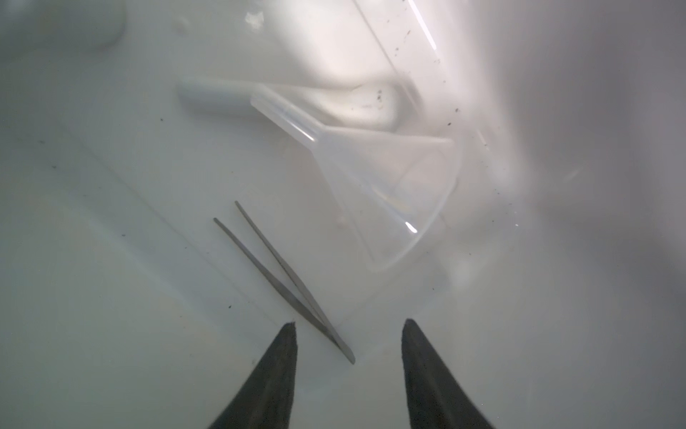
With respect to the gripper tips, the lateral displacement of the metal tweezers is 1.4 cm left.
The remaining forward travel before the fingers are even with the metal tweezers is 4.1 cm.
